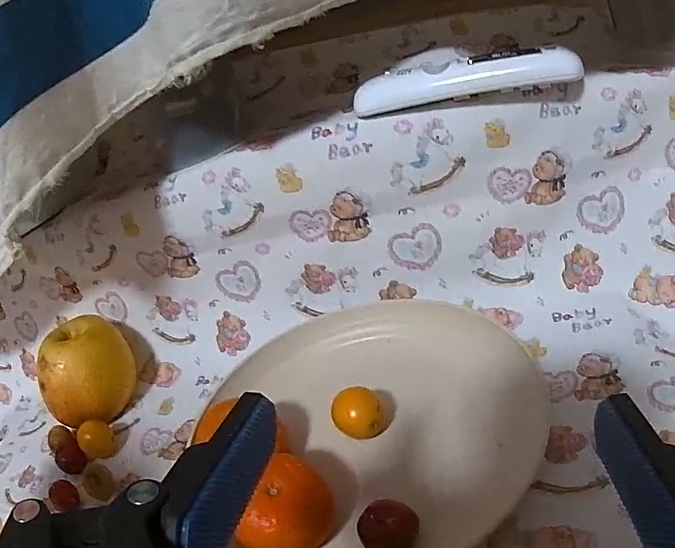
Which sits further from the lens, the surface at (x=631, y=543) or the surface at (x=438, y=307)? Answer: When the surface at (x=438, y=307) and the surface at (x=631, y=543) are compared by camera distance, the farther is the surface at (x=438, y=307).
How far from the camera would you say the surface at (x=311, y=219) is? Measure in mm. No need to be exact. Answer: The surface at (x=311, y=219) sits 304 millimetres from the camera.
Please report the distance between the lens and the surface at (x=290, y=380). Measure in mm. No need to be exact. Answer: The depth at the surface at (x=290, y=380) is 292 millimetres.
